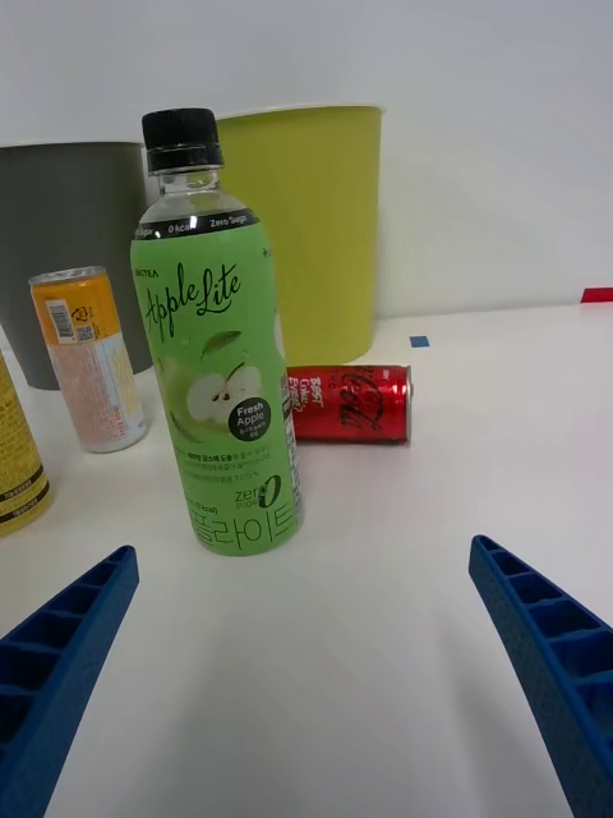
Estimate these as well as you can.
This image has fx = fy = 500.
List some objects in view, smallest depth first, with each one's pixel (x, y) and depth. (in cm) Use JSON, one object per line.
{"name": "green plastic bottle", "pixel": [202, 266], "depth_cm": 20.0}
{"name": "orange and white can", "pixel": [75, 309], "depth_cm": 34.0}
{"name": "red soda can", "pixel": [348, 403], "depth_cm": 34.2}
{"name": "yellow-green bin", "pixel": [310, 175], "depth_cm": 42.2}
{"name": "dark gray bin", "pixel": [63, 206], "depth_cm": 46.4}

